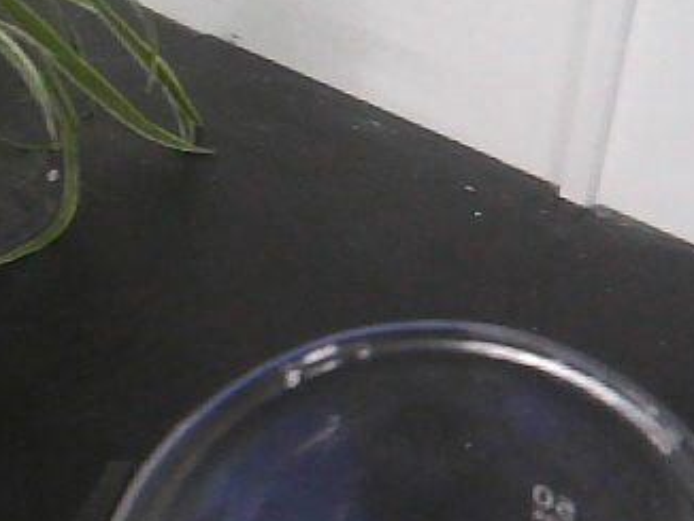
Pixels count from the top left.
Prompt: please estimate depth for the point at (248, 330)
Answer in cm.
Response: 64 cm.

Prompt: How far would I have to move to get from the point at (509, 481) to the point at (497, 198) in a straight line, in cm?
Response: 70 cm.

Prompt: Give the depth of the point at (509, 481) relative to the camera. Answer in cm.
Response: 11 cm.

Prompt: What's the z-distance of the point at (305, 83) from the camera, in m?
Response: 0.96 m.

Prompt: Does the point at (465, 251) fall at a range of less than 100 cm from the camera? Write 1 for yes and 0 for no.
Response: 1

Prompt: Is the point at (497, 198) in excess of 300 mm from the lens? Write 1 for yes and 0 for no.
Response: 1

